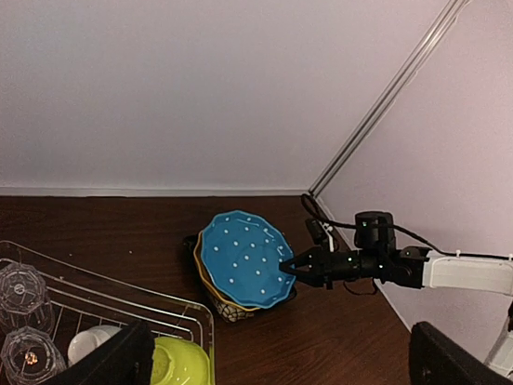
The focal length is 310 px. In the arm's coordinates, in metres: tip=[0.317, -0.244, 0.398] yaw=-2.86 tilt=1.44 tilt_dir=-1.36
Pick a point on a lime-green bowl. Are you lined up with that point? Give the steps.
Lime-green bowl: pixel (181, 363)
Spot straight below the gripper: below the picture
Error right in the picture ≈ 0.024 m
Error up in the picture ≈ 0.098 m
Picture right, in the arm's axes = (cos(yaw), sin(yaw)) = (cos(-2.86), sin(-2.86)) = (-0.961, -0.278)
Picture up, in the arm's axes = (-sin(yaw), cos(yaw)) = (0.278, -0.961)
Move = error right · picture right + error up · picture up = 0.024 · (-0.961, -0.278) + 0.098 · (0.278, -0.961) = (0.004, -0.101) m
Target = tip + move = (0.317, -0.244) + (0.004, -0.101) = (0.321, -0.345) m
Distance to move = √(0.004² + (-0.101)²) = 0.101 m
Lined up (within 0.02 m)? 0.101 ≥ 0.02, so no
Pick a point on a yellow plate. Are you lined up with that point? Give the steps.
Yellow plate: pixel (202, 270)
Spot straight below the gripper: below the picture
Error right in the picture ≈ 0.033 m
Error up in the picture ≈ 0.295 m
Picture right, in the arm's axes = (cos(yaw), sin(yaw)) = (cos(-2.86), sin(-2.86)) = (-0.961, -0.278)
Picture up, in the arm's axes = (-sin(yaw), cos(yaw)) = (0.278, -0.961)
Move = error right · picture right + error up · picture up = 0.033 · (-0.961, -0.278) + 0.295 · (0.278, -0.961) = (0.050, -0.293) m
Target = tip + move = (0.317, -0.244) + (0.050, -0.293) = (0.367, -0.537) m
Distance to move = √(0.050² + (-0.293)²) = 0.297 m
Lined up (within 0.02 m)? 0.297 ≥ 0.02, so no
